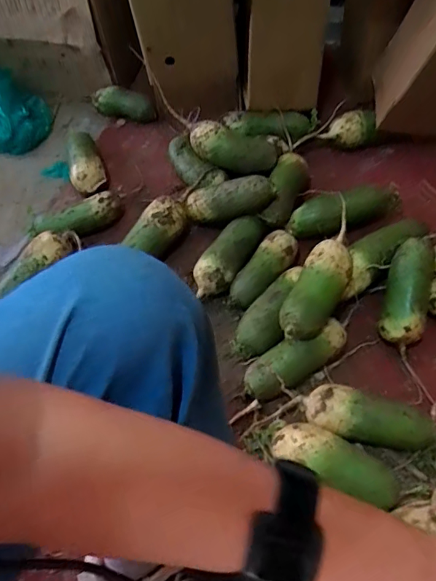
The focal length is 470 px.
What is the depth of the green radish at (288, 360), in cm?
70.3
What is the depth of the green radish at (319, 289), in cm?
69.1
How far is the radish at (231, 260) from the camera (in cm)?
78.9
